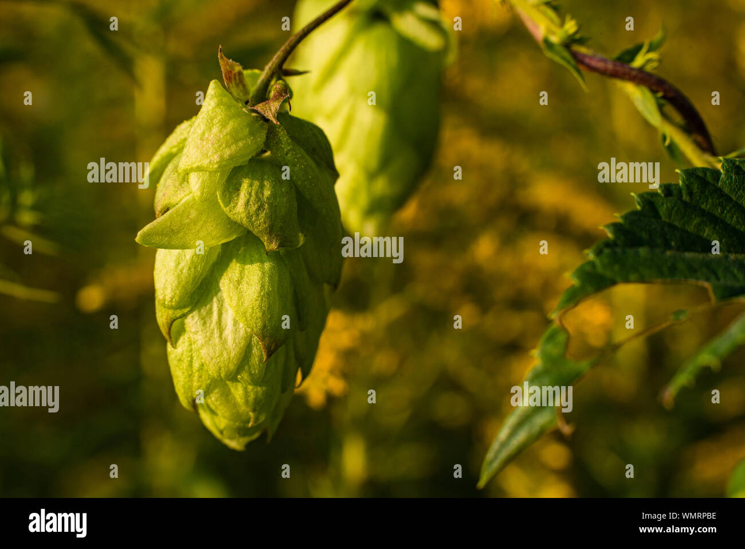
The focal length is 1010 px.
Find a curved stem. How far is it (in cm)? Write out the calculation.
Location: (636, 79)
Edges: (516, 9), (715, 152)
Span in pixels = sqrt((715 - 516)^2 + (152 - 9)^2) = 245 px
True span: about 3.1 cm
Distance = focal length * true span / span in pixels = 1010 * 3.1 / 245 = 12.8 cm
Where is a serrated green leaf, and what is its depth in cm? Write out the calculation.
Location: (533, 415)
Edges: (483, 486), (568, 334)
Span in pixels = sqrt((568 - 483)^2 + (486 - 334)^2) = 174 px
True span: about 1.9 cm
Distance = focal length * true span / span in pixels = 1010 * 1.9 / 174 = 11.0 cm
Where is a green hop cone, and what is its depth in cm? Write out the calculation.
Location: (243, 256)
Edges: (238, 447), (246, 71)
Span in pixels = sqrt((246 - 238)^2 + (447 - 71)^2) = 376 px
True span: about 4.5 cm
Distance = focal length * true span / span in pixels = 1010 * 4.5 / 376 = 12.1 cm
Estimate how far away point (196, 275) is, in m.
0.121
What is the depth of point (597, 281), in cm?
10.2
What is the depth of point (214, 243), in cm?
12.0
